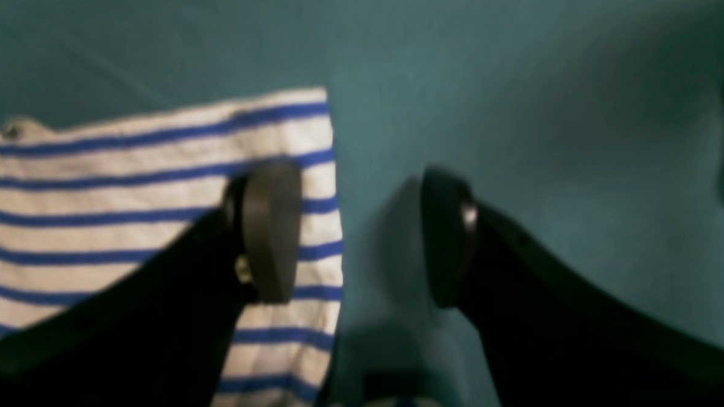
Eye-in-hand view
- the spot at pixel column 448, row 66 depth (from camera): 113 millimetres.
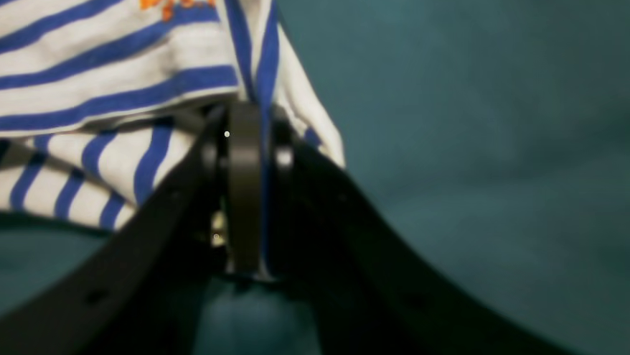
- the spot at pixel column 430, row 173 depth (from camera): 116 millimetres.
